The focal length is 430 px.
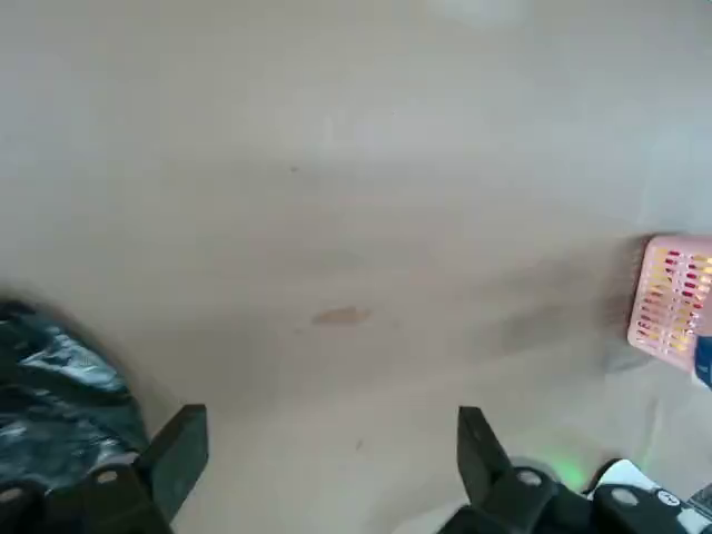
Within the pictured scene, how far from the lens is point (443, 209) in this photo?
1.926ft

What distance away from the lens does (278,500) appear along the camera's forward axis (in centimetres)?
58.3

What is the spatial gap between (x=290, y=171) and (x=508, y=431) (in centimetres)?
60.4

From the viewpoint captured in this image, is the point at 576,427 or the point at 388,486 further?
the point at 576,427

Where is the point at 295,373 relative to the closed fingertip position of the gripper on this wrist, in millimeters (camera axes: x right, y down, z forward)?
(-71, 76, 389)

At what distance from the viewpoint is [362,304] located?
566mm

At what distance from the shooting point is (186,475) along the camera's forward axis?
130 mm

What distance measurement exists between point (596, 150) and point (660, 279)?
29.8 cm

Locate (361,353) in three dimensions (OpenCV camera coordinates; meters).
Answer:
(0.004, 0.108, 0.584)

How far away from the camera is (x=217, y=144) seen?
438 millimetres

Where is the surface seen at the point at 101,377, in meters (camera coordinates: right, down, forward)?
(-0.246, 0.101, 0.411)

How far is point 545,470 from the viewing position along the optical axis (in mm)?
861

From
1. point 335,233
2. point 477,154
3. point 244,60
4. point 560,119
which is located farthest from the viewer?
point 560,119

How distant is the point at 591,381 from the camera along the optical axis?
0.856 m

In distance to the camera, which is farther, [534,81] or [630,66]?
[630,66]

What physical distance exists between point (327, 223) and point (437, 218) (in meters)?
0.161

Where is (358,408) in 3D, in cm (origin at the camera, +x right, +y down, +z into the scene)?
(0.1, 19.1, 60.5)

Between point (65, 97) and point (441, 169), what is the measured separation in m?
0.414

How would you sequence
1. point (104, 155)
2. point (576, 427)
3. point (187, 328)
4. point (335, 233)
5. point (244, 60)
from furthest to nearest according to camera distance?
point (576, 427) > point (335, 233) > point (187, 328) > point (244, 60) > point (104, 155)

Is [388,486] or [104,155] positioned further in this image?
[388,486]

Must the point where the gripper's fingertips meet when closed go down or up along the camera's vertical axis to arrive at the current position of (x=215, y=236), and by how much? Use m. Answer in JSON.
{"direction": "up", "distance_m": 0.090}

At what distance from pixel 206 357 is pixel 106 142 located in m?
0.243

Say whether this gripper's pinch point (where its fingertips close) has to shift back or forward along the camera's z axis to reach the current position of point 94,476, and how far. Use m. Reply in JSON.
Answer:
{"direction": "back", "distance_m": 0.061}

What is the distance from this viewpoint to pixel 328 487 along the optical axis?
0.617 metres

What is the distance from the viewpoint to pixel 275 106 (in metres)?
0.454

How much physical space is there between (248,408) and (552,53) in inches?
24.95

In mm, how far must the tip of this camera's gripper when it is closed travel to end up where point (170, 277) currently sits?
351
